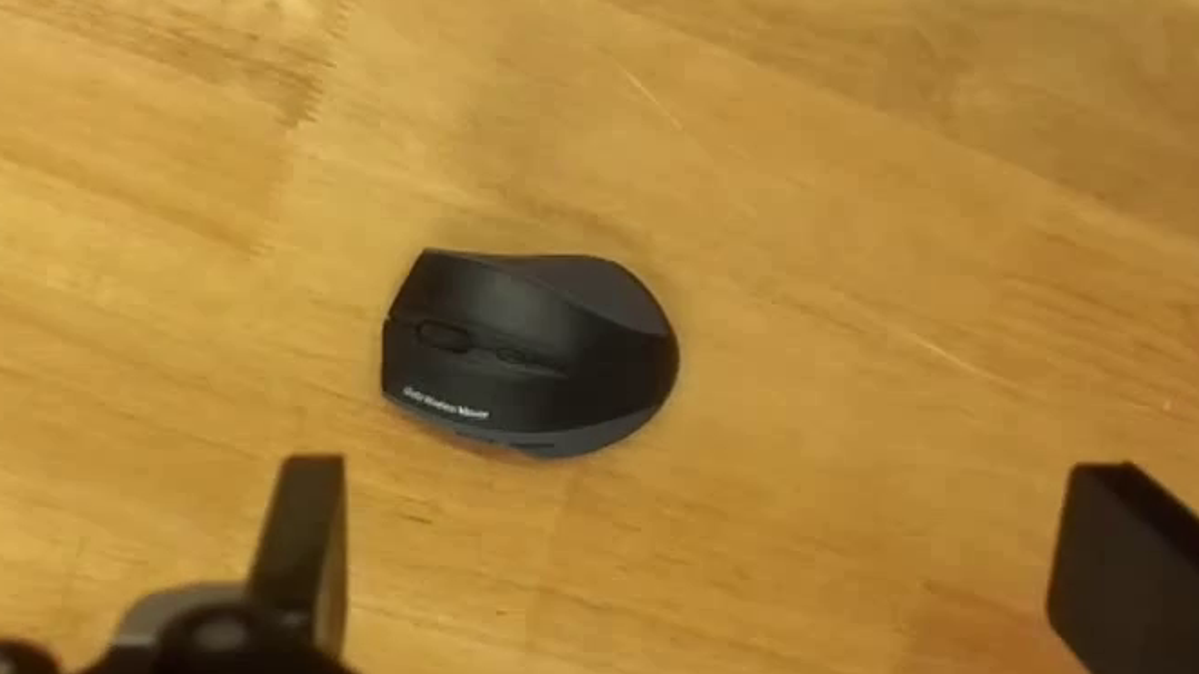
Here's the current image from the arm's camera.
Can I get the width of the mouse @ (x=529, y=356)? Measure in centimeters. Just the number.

6.7

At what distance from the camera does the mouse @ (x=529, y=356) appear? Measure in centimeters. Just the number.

43.4

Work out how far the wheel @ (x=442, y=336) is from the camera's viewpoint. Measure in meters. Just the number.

0.436

